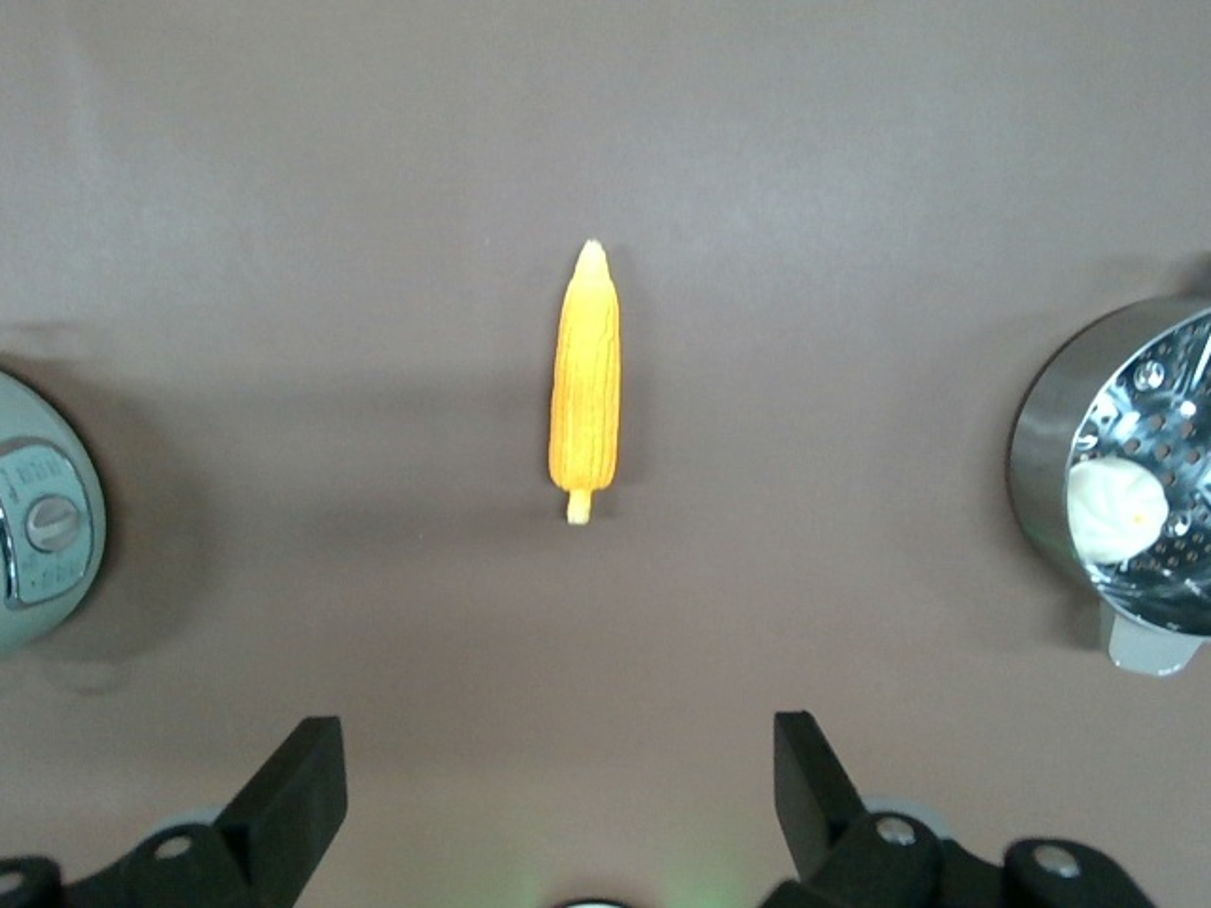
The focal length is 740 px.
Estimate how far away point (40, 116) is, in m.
0.54
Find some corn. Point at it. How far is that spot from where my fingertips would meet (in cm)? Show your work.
Where the fingertips would meet: pixel (561, 723), depth ~ 16.4 cm
Corn: pixel (581, 454), depth ~ 53.3 cm
Ahead = object depth - fingertip depth = 53.3 - 16.4 = 36.9 cm
Right of the fingertips ~ -1.0 cm
Down from the fingertips ~ -6.1 cm
Straight-line distance = sqrt(ahead**2 + right**2 + down**2) = sqrt(36.9**2 + (-1.0)**2 + (-6.1)**2) = 37.4 cm
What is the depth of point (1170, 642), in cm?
53.4
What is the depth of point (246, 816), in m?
0.11
